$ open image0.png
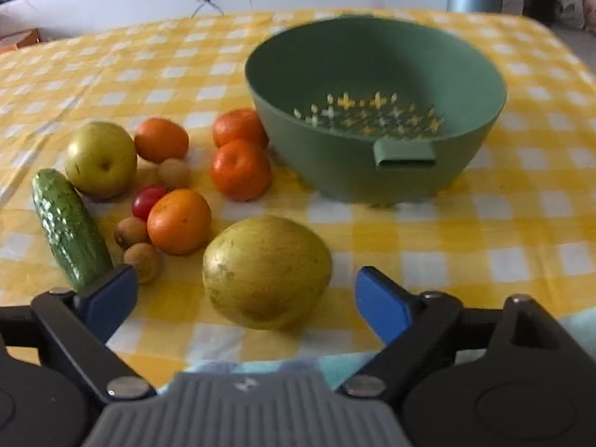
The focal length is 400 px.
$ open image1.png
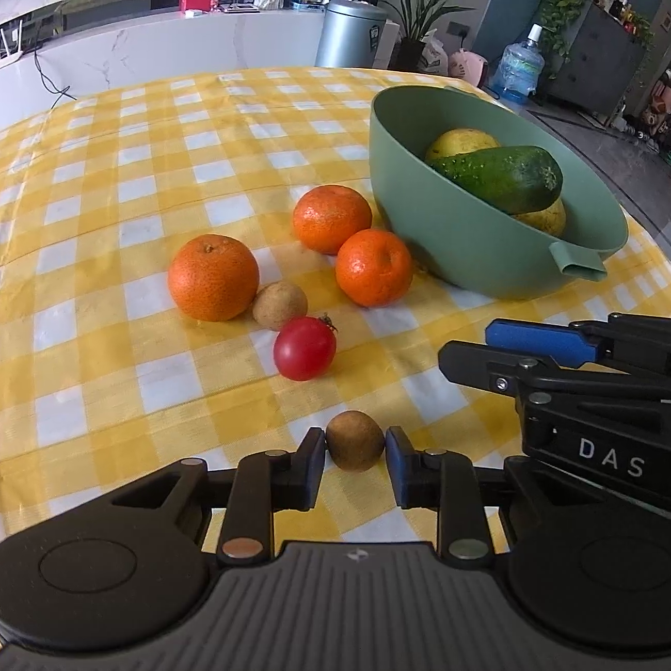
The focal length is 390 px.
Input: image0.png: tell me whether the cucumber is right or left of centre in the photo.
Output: Left
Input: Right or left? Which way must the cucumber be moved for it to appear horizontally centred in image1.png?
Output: Left
